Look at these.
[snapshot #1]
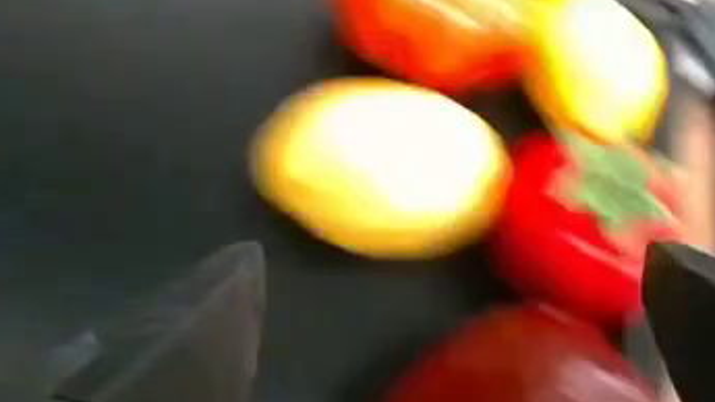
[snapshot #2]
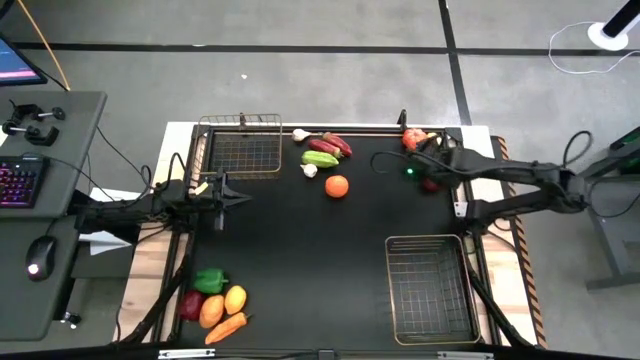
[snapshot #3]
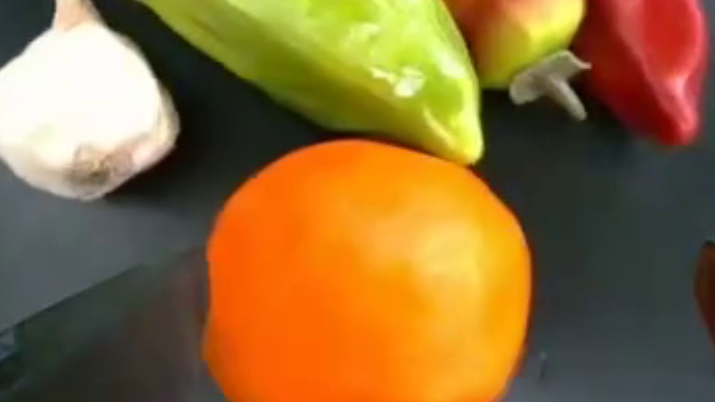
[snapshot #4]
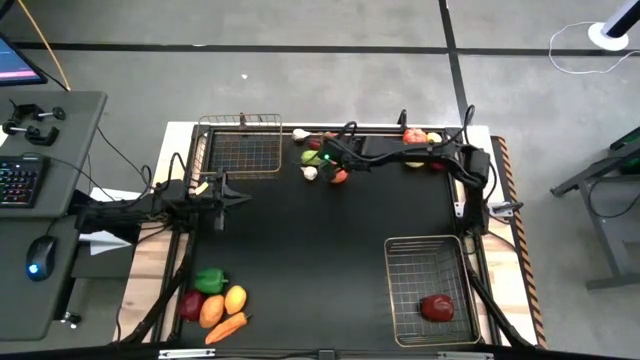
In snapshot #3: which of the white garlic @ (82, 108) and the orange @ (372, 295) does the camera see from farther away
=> the white garlic
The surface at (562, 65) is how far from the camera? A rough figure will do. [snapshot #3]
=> 181 millimeters
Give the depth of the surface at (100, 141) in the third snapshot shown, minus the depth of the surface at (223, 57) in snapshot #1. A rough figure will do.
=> -102 millimeters
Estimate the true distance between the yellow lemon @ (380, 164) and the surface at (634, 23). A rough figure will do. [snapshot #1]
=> 130 millimeters
